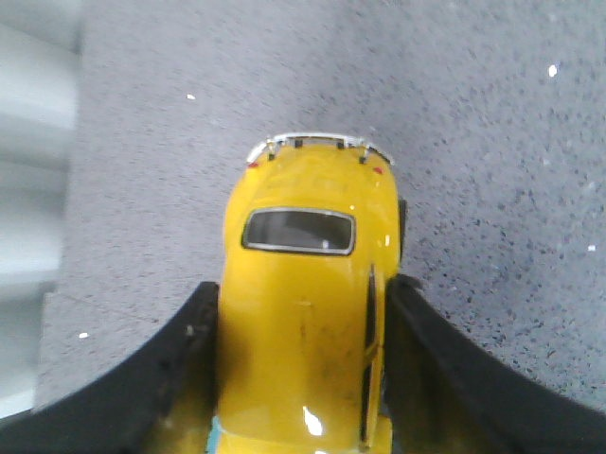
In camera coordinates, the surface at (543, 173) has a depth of 235 millimetres.
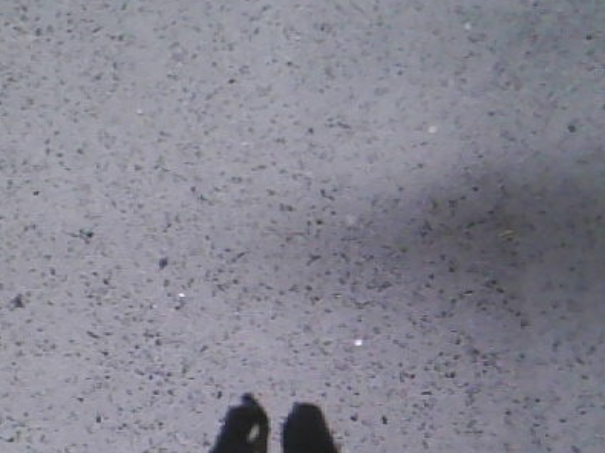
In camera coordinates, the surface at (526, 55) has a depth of 309 millimetres.
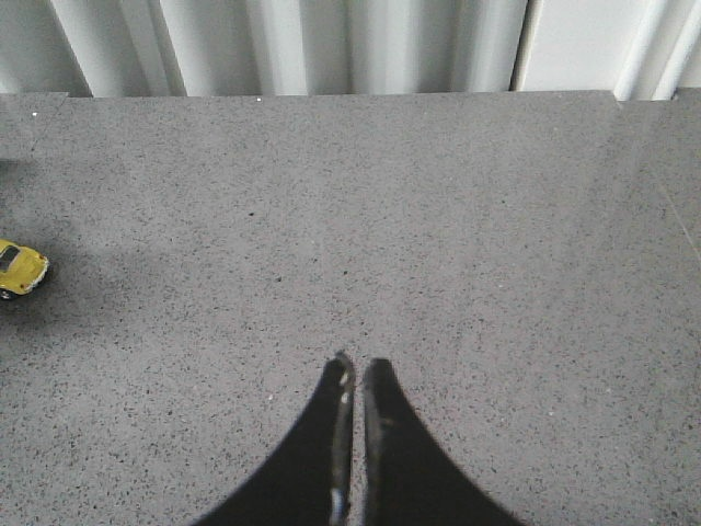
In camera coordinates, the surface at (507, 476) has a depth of 362 millimetres.
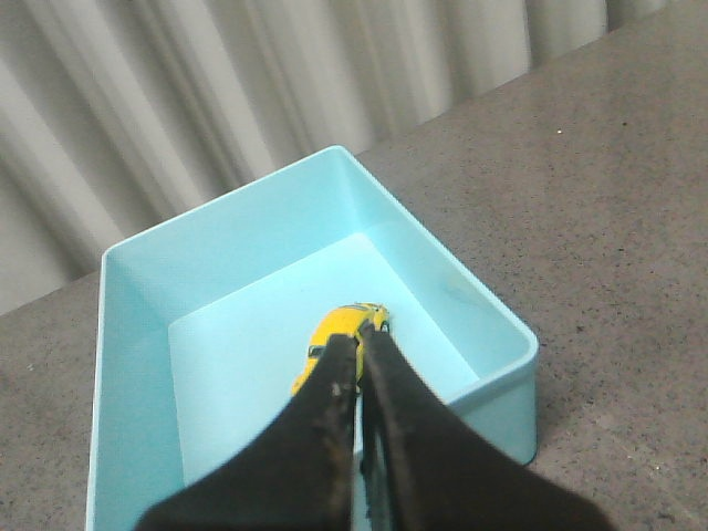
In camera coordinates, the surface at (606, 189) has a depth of 523 millimetres.
